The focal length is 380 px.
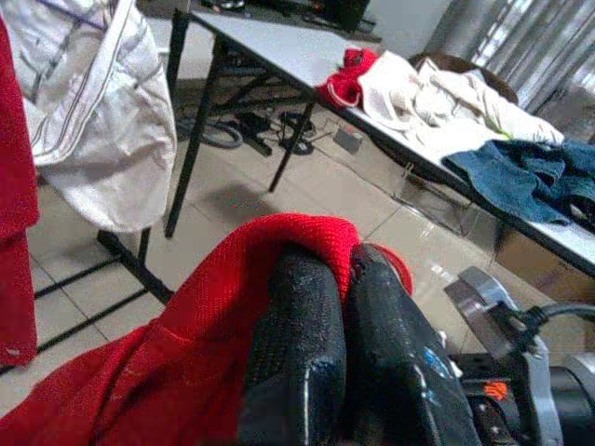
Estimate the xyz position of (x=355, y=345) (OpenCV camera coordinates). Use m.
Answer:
(0.010, 0.020, 0.063)

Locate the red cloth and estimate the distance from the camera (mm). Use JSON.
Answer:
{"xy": [306, 236], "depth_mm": 76}

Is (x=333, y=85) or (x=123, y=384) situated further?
(x=333, y=85)

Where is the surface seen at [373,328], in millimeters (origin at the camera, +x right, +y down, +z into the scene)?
(13, 17, 62)

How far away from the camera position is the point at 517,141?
73.8 centimetres

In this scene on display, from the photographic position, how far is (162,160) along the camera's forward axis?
66.6 cm

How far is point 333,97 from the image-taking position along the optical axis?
706 millimetres

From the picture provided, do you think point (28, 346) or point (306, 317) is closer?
point (306, 317)

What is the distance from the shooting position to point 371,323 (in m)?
0.06

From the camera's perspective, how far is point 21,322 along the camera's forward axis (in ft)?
2.00

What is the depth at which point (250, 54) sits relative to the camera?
0.79m

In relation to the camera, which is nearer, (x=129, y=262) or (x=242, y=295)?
(x=242, y=295)

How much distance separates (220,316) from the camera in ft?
0.33

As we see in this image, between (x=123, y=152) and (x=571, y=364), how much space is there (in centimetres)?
65.1

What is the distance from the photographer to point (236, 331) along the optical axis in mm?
103
